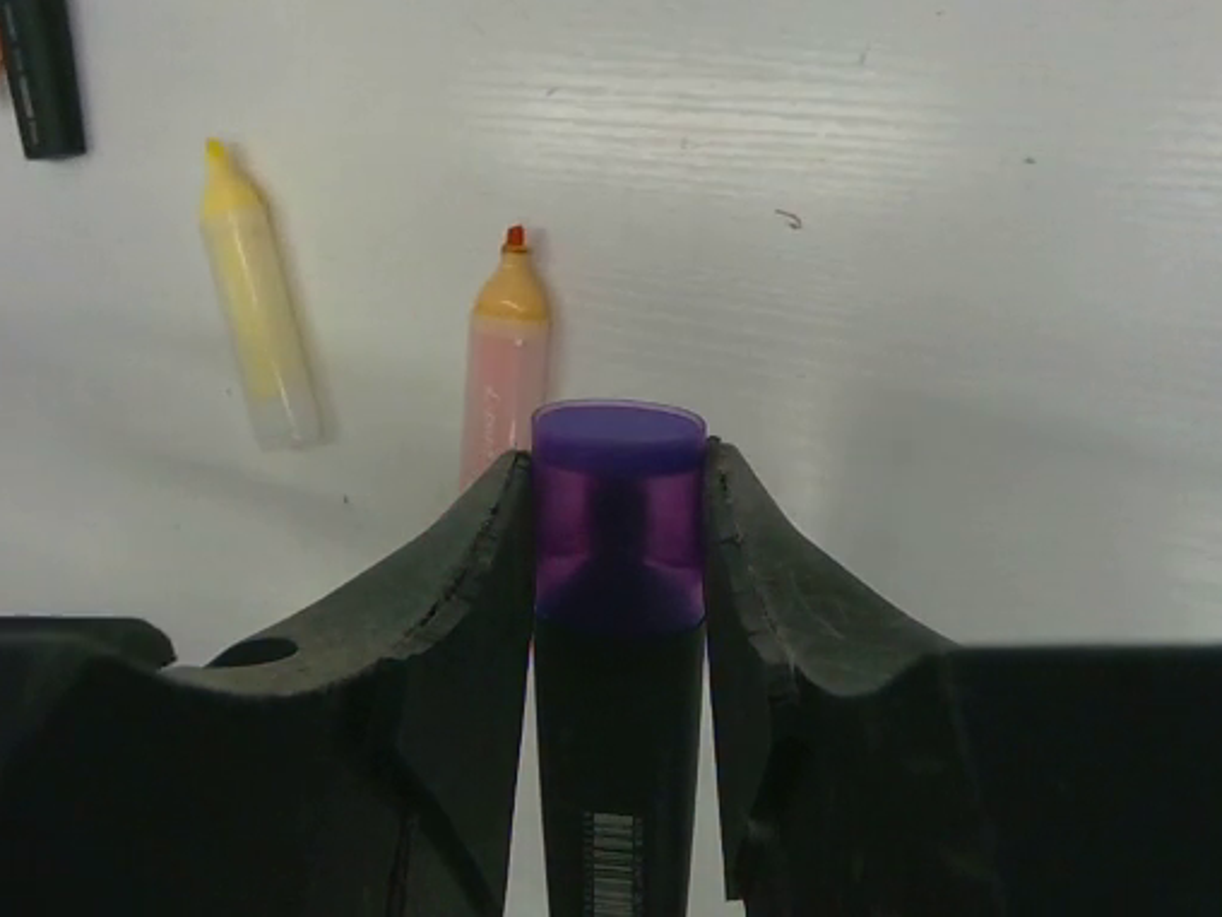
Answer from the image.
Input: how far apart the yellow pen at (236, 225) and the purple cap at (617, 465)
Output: 0.217m
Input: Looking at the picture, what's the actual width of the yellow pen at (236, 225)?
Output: 0.022m
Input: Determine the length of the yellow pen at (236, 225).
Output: 0.103m
